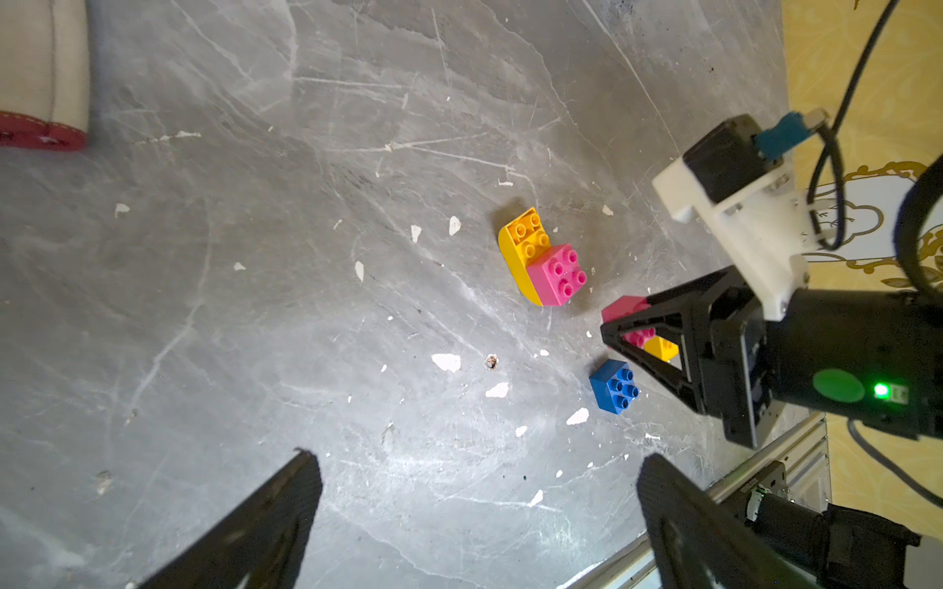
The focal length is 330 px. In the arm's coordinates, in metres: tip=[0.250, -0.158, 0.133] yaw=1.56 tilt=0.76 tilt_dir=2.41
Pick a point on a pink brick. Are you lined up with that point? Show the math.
Pink brick: at (558, 279)
Going straight down, the gripper lands at: (367, 388)
Error right in the image ≈ 0.119 m
Error up in the image ≈ 0.064 m
Image right, in the arm's axes = (cos(yaw), sin(yaw)) = (cos(1.56), sin(1.56)) = (0.011, 1.000)
Image up, in the arm's axes = (-sin(yaw), cos(yaw)) = (-1.000, 0.011)
Move = error right × image right + error up × image up = 0.119 × (0.011, 1.000) + 0.064 × (-1.000, 0.011) = (-0.063, 0.120) m
New position = tip + move = (0.250, -0.158) + (-0.063, 0.120) = (0.187, -0.038) m
Length of the move = √((-0.063)² + 0.120²) = 0.136 m
Lined up (within 0.02 m)? 0.136 ≥ 0.02, so no
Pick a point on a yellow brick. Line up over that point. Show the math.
Yellow brick: at (522, 236)
Going straight down, the gripper lands at: (367, 388)
Error right in the image ≈ 0.101 m
Error up in the image ≈ 0.093 m
Image right, in the arm's axes = (cos(yaw), sin(yaw)) = (cos(1.56), sin(1.56)) = (0.011, 1.000)
Image up, in the arm's axes = (-sin(yaw), cos(yaw)) = (-1.000, 0.011)
Move = error right × image right + error up × image up = 0.101 × (0.011, 1.000) + 0.093 × (-1.000, 0.011) = (-0.092, 0.102) m
New position = tip + move = (0.250, -0.158) + (-0.092, 0.102) = (0.158, -0.056) m
Length of the move = √((-0.092)² + 0.102²) = 0.137 m
Lined up to begin with (within 0.02 m)? 0.137 ≥ 0.02, so no
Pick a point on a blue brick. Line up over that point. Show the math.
Blue brick: at (614, 385)
Going straight down, the gripper lands at: (367, 388)
Error right in the image ≈ 0.198 m
Error up in the image ≈ -0.017 m
Image right, in the arm's axes = (cos(yaw), sin(yaw)) = (cos(1.56), sin(1.56)) = (0.011, 1.000)
Image up, in the arm's axes = (-sin(yaw), cos(yaw)) = (-1.000, 0.011)
Move = error right × image right + error up × image up = 0.198 × (0.011, 1.000) + (-0.017) × (-1.000, 0.011) = (0.019, 0.198) m
New position = tip + move = (0.250, -0.158) + (0.019, 0.198) = (0.269, 0.040) m
Length of the move = √(0.019² + 0.198²) = 0.199 m
Lined up to begin with (within 0.02 m)? 0.199 ≥ 0.02, so no
